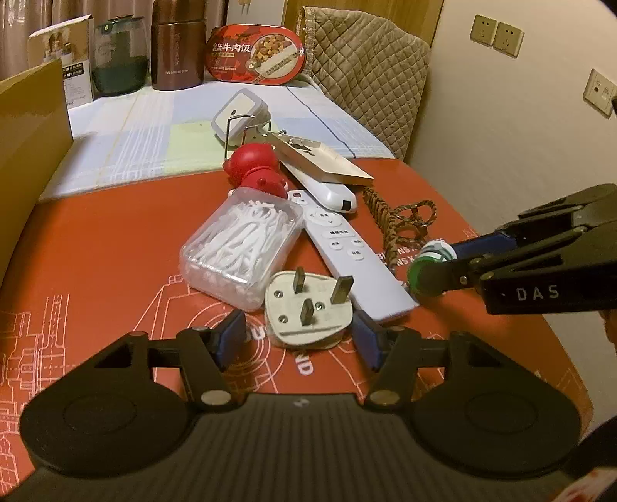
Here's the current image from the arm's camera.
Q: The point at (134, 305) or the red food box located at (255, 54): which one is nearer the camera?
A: point at (134, 305)
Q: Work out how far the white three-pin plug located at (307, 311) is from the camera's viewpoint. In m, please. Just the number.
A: 0.146
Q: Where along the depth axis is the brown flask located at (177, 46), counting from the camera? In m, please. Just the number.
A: 0.403
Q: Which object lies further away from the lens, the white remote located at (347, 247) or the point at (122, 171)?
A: point at (122, 171)
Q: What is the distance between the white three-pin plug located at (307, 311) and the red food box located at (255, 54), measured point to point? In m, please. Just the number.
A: 0.540
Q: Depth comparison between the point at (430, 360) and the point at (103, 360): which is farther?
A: point at (430, 360)
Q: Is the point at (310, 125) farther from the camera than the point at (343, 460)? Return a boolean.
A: true
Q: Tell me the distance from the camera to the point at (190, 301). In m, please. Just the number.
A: 0.174
